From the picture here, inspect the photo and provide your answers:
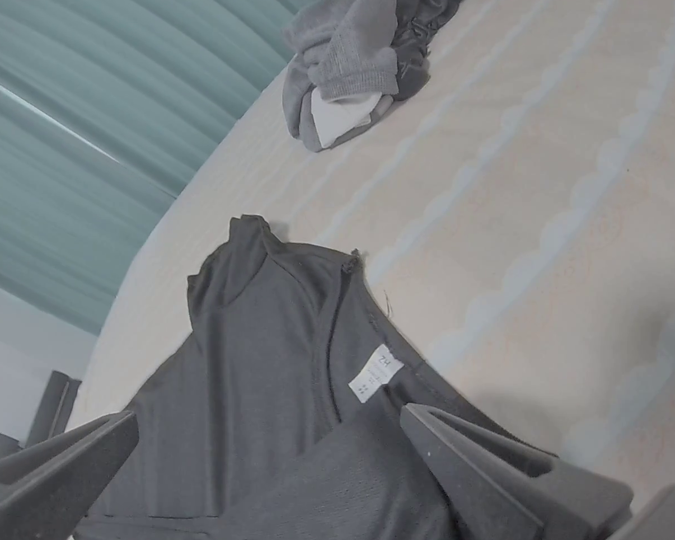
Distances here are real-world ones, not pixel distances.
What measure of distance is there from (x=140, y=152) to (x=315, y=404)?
164.5cm

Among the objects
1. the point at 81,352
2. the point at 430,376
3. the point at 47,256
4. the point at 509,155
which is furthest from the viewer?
the point at 81,352

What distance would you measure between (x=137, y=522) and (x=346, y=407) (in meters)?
0.271

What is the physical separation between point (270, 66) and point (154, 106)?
24.39 inches

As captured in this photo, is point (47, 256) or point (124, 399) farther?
point (47, 256)

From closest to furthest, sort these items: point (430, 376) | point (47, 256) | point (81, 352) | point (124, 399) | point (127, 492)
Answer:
point (430, 376), point (127, 492), point (124, 399), point (47, 256), point (81, 352)

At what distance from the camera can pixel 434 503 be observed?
9.8 cm

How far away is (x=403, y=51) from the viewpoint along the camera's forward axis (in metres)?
0.281

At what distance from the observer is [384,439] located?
0.128 metres

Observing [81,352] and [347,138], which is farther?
[81,352]

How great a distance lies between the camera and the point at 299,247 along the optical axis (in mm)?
270

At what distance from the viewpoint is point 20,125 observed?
34.00 inches

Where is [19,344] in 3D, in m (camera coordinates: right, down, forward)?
(-2.433, 0.623, 1.353)

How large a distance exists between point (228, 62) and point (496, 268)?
1.498 meters

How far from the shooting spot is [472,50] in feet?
0.837

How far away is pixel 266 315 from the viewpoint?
262 millimetres

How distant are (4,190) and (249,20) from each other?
1.807 meters

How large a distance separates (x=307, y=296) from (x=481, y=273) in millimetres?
127

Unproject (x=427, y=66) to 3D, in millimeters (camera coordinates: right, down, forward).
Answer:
(114, -227, 295)

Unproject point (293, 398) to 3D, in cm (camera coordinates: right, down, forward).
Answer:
(-2.8, 9.0, 19.1)

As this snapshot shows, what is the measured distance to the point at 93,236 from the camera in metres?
1.437

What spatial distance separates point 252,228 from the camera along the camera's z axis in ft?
1.015

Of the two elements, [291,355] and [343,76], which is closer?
[291,355]
